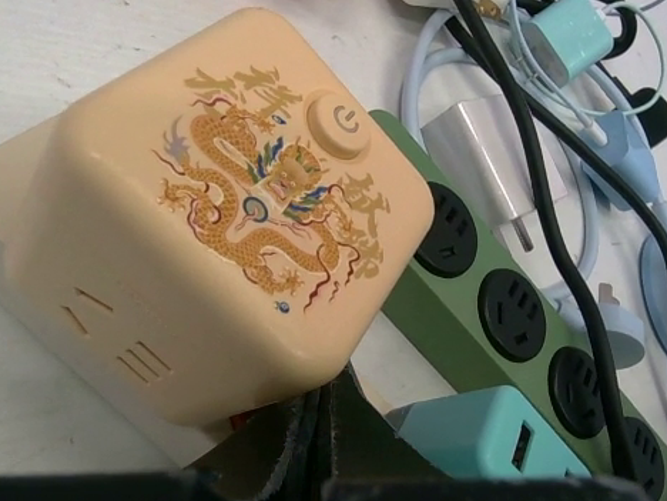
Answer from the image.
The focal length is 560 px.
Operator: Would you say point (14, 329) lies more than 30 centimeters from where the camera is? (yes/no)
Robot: No.
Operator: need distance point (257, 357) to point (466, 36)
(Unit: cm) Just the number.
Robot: 24.6
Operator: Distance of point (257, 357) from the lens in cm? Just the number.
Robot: 8.8
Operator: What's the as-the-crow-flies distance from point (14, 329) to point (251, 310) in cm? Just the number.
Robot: 9.1
